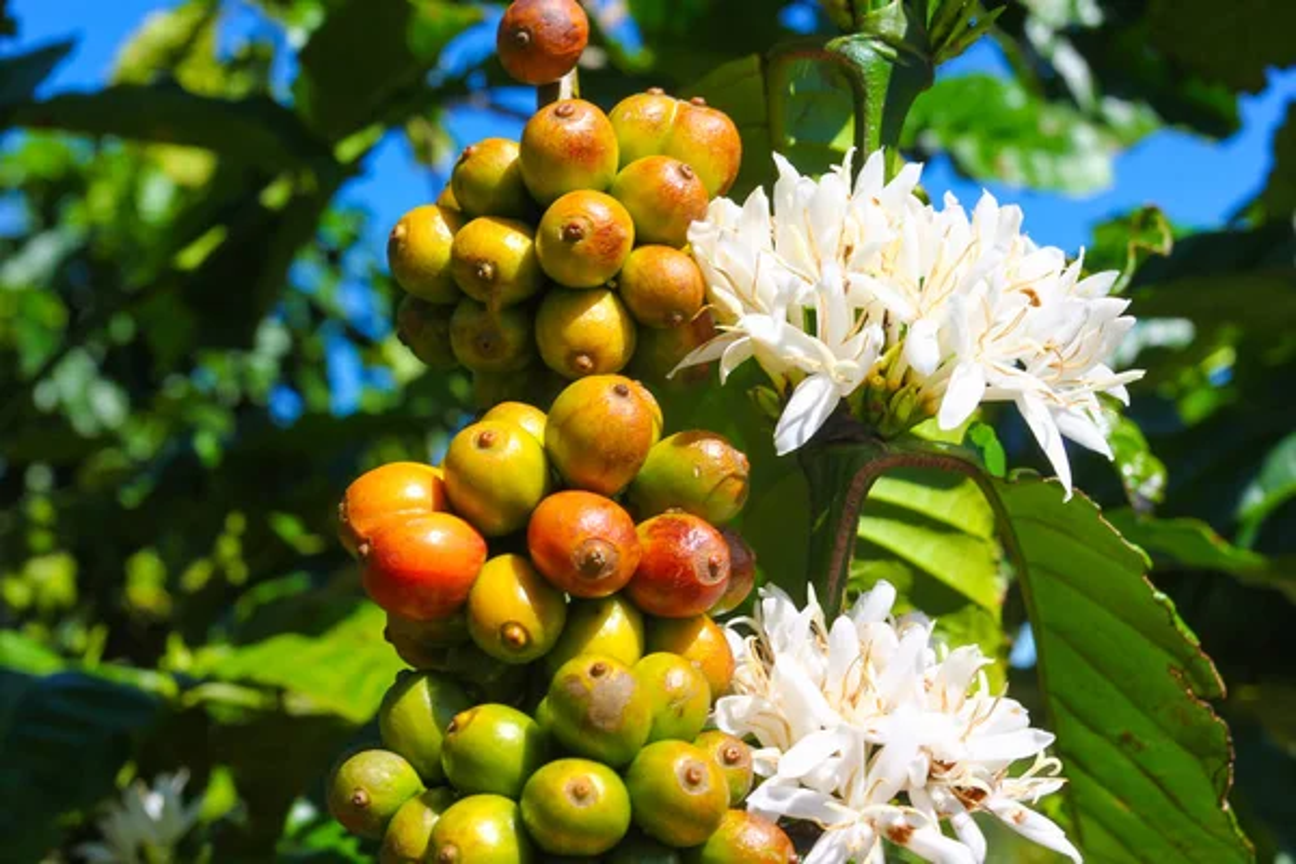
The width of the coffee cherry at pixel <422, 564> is 1.5 centimetres.
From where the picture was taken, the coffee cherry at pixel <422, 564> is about 26.4 centimetres away.
